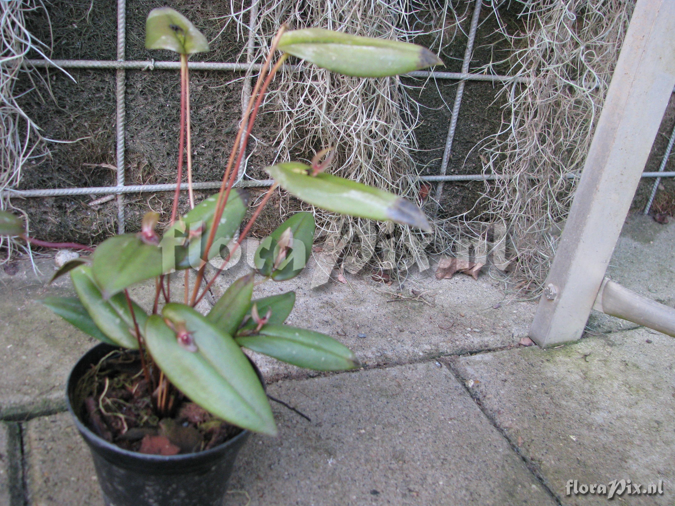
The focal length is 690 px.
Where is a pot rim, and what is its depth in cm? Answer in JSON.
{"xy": [138, 453], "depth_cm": 39.7}
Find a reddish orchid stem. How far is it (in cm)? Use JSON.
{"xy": [233, 152], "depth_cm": 43.4}
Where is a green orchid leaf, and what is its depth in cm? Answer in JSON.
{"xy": [356, 53], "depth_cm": 41.1}
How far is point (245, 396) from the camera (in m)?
0.375
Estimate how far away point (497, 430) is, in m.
0.570
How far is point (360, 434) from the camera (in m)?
0.552
